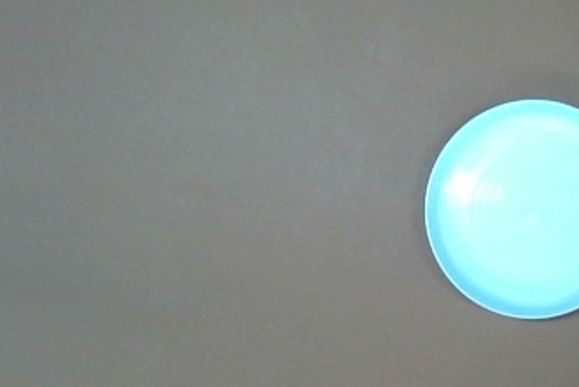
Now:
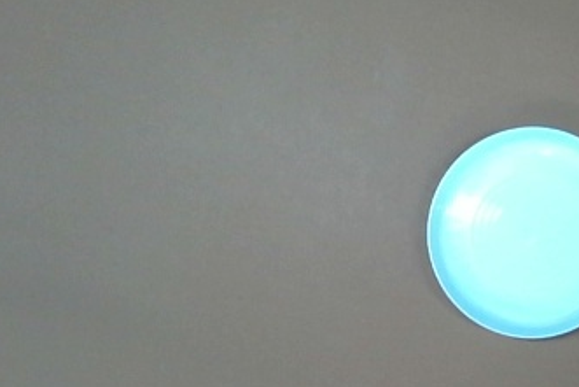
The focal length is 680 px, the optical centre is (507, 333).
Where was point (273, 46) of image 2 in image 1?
[265, 17]
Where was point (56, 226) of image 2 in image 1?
[46, 206]
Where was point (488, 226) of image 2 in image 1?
[488, 203]
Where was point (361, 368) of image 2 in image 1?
[358, 350]
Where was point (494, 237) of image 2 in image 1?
[493, 214]
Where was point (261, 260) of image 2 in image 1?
[255, 239]
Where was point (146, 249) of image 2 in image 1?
[138, 229]
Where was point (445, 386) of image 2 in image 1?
[444, 367]
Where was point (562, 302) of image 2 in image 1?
[564, 281]
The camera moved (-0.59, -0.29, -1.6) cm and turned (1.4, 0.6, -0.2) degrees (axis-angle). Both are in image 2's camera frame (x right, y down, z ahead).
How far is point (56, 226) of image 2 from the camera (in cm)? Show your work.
Same point in image 1: (46, 206)
Lens distortion: small
Without the rotation = (46, 206) rotated by (-1.4, -0.6, 0.2) degrees = (38, 221)
Disparity in x = 38 - 56 = -18 px
Pixels from centre = 38 - 507 = -469 px
Depth = (focal length * move right - pixels from centre * move ahead) / disparity = (680 * (-0.59) - (-469) * (-1.6)) / (-18) = (-401.2 - 750.4) / (-18) = -1151.6 / (-18) = 64.0 cm
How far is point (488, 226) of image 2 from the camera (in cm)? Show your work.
Same point in image 1: (488, 203)
Lens distortion: small
Without the rotation = (488, 203) rotated by (-1.4, -0.6, 0.2) degrees = (481, 220)
Disparity in x = 481 - 488 = -7 px, too small to triangulate
Depth ~ 61.2 cm
